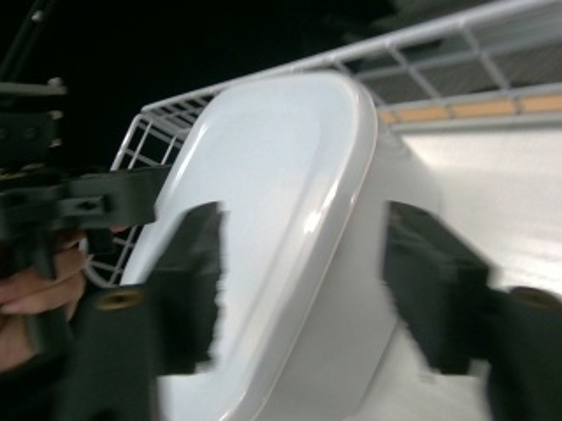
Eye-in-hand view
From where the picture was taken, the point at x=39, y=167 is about 227 millimeters away.
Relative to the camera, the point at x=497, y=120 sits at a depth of 149 millimeters.
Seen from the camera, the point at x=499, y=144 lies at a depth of 146 millimeters.
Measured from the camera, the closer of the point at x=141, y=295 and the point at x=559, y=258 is the point at x=141, y=295.
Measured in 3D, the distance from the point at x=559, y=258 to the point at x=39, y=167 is 260 millimeters.
